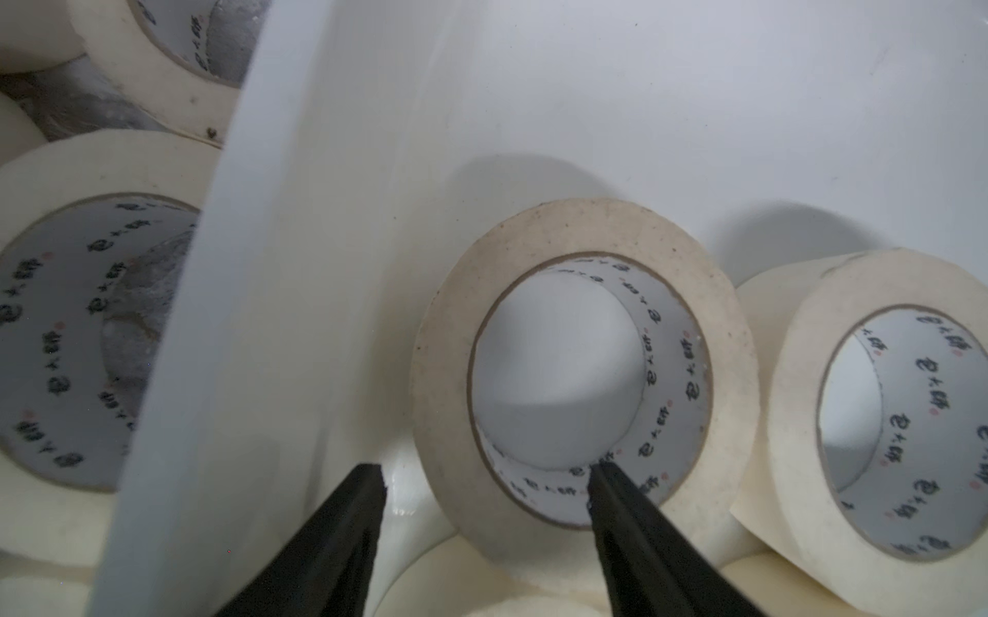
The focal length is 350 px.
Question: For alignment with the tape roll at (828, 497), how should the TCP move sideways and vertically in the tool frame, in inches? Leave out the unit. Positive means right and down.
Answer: +4.6, +0.9

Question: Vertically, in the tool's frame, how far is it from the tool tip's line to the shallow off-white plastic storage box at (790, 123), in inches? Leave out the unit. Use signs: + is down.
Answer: -3.2

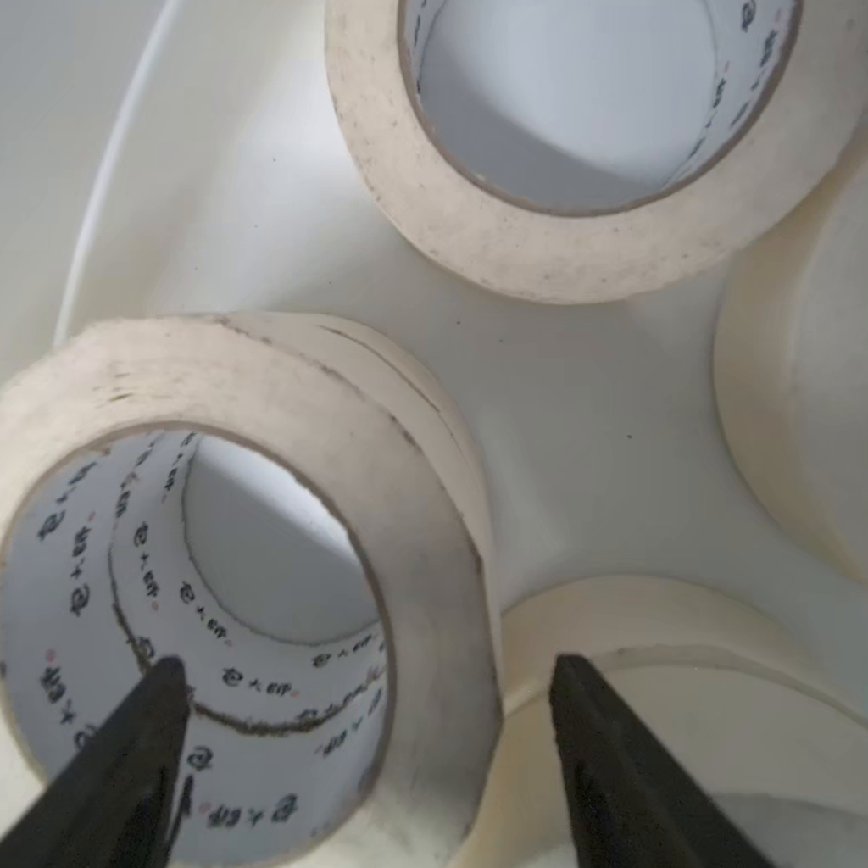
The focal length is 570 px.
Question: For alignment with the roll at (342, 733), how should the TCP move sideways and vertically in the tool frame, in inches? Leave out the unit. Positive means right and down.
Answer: -0.3, +1.4

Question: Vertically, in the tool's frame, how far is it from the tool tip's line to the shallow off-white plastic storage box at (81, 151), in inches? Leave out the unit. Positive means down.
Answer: -2.8

